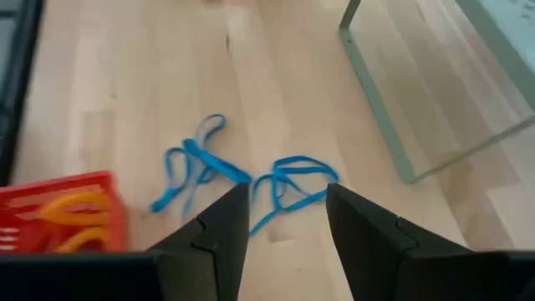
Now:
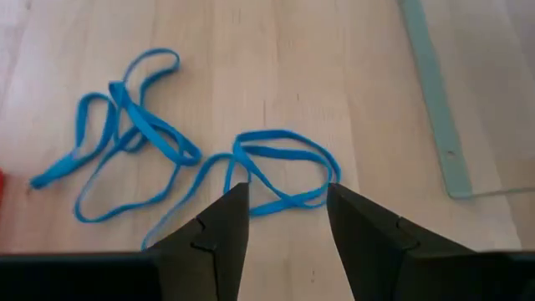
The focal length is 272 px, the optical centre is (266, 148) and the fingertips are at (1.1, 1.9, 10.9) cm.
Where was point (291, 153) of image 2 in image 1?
[307, 169]
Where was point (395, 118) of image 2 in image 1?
[363, 139]
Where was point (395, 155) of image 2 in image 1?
[368, 162]
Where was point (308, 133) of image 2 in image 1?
[314, 155]
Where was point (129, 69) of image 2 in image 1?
[197, 130]
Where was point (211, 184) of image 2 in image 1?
[262, 194]
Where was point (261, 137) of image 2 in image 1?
[288, 161]
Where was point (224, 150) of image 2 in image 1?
[266, 172]
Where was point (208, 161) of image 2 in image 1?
[258, 180]
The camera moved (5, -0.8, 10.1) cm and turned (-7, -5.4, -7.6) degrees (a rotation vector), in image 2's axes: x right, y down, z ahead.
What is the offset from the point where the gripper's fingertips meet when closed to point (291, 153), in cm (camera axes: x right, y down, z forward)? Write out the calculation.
Match in image 1: (307, 169)
Lens distortion: small
Corrected for the turn = (307, 169) rotated by (7, 5.4, 7.6) degrees = (332, 143)
Disparity in x = 332 − 291 = 41 px
Pixels from centre = 332 − 266 = 66 px
Depth = (focal length × move right − pixels from centre × move ahead) / disparity = (272 × 5 − 66 × 10.1) / 41 = (1360 − 666.6) / 41 = 693.4 / 41 = 16.9 cm
Right of the camera = (x − centre x) × depth / focal length = (291 − 266) × 16.9 / 272 = 1.6 cm
Down from the camera = (y − centre y) × depth / focal length = (153 − 148) × 16.9 / 272 = 0.3 cm
From the fingertips = (right, down, depth) − fingertips = (1.6, 0.3, 16.9) − (1.1, 1.9, 10.9) = (0.5, -1.6, 6.0) cm
If I closed now, would that point be between the fingertips? no
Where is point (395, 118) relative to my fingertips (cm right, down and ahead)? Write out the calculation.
Match in image 1: (363, 139)
Lens distortion: small
Corrected for the turn = (363, 139) rotated by (7, 5.4, 7.6) degrees = (397, 120)
Disparity in x = 397 − 395 = 2 px, too small to triangulate
Depth by eye ≈ 18.0 cm
Right of the camera = (x − centre x) × depth / focal length = (395 − 266) × 18.0 / 272 = 8.5 cm
Down from the camera = (y − centre y) × depth / focal length = (118 − 148) × 18.0 / 272 = -2.0 cm
From the fingertips = (right, down, depth) − fingertips = (8.5, -2.0, 18.0) − (1.1, 1.9, 10.9) = (7.4, -3.9, 7.1) cm
If I closed now, would that point be between the fingertips? no
